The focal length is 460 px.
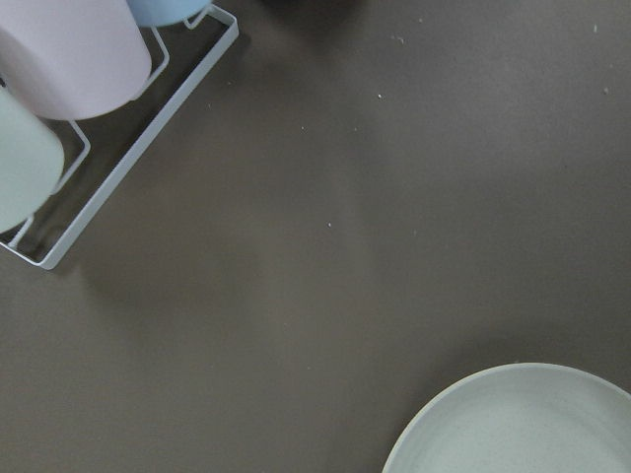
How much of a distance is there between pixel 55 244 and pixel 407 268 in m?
0.23

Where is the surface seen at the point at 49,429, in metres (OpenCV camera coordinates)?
(-0.162, 0.115, 0.277)

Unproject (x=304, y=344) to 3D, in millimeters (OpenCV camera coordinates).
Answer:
(-8, 68, 298)

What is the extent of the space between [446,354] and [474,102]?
191 mm

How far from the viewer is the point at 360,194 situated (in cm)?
32.8

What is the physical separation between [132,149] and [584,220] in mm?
324

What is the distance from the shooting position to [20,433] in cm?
27.6

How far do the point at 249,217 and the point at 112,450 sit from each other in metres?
0.17

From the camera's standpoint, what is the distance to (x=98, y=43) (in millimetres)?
220

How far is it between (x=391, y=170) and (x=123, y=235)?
19.3cm

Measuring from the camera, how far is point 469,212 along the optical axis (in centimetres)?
32.8

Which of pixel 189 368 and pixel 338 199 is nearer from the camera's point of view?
pixel 189 368

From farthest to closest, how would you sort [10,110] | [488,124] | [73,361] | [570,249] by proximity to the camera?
[488,124], [570,249], [73,361], [10,110]

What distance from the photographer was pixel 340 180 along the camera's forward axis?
1.084 feet

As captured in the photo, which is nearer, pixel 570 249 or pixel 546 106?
pixel 570 249

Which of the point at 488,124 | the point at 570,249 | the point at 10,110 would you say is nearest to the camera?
the point at 10,110

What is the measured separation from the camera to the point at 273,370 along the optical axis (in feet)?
0.96

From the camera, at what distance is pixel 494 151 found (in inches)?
13.46

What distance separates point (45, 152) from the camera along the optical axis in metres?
0.23

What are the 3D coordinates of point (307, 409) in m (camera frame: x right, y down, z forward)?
(-0.006, 0.106, 0.287)

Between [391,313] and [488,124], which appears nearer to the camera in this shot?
[391,313]

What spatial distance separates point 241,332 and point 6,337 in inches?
5.85

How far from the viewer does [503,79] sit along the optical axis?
36.0 cm
